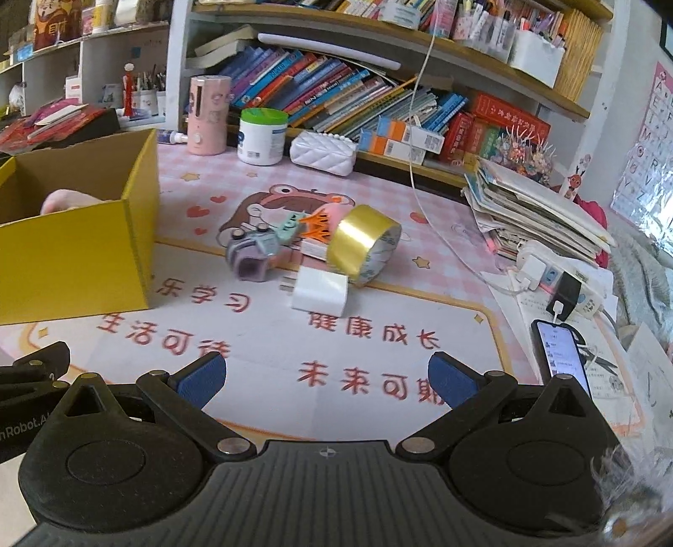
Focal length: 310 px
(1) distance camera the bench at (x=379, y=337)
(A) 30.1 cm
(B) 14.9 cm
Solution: A
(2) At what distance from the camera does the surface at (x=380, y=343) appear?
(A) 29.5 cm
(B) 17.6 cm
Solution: A
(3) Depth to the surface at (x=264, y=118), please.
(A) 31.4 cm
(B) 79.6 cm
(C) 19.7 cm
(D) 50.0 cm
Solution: D
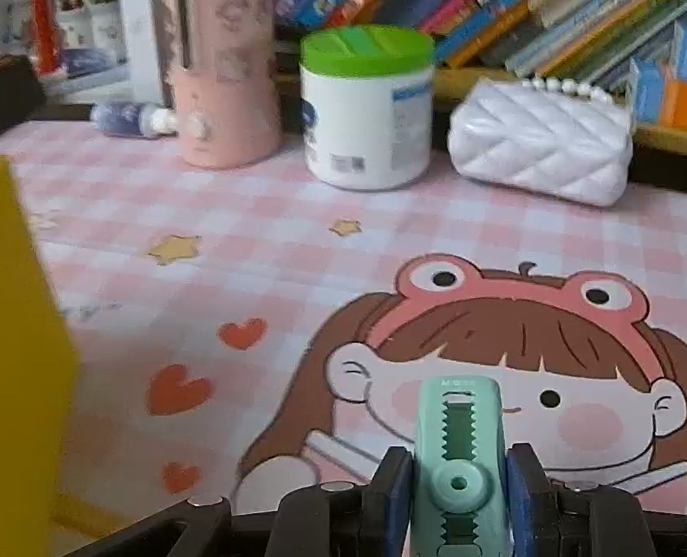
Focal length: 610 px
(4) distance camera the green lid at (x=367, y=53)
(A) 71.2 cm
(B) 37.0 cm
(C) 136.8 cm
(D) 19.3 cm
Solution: B
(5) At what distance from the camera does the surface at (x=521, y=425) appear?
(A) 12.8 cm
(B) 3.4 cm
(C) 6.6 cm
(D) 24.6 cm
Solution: D
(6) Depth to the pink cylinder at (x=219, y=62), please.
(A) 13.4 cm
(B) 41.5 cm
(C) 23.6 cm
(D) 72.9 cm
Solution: B
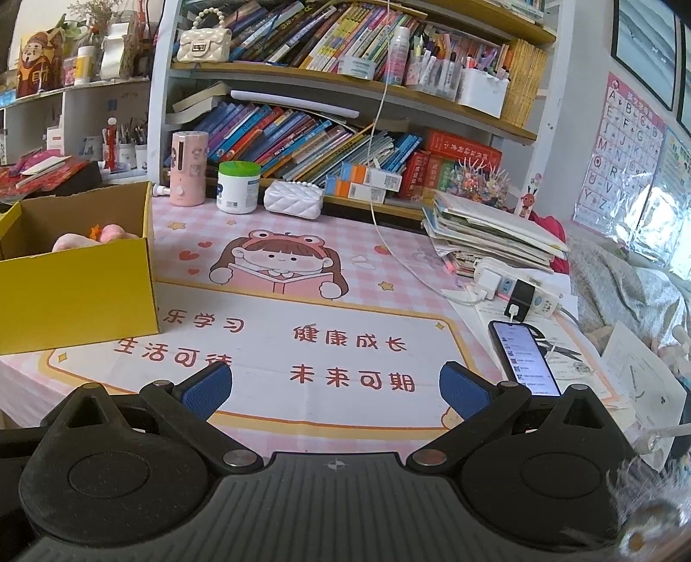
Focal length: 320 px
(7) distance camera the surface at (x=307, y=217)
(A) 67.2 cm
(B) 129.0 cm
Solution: A
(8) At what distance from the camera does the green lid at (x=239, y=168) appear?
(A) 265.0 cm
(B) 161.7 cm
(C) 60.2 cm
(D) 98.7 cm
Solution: C
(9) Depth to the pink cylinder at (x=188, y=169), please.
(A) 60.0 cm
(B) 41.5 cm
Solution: A
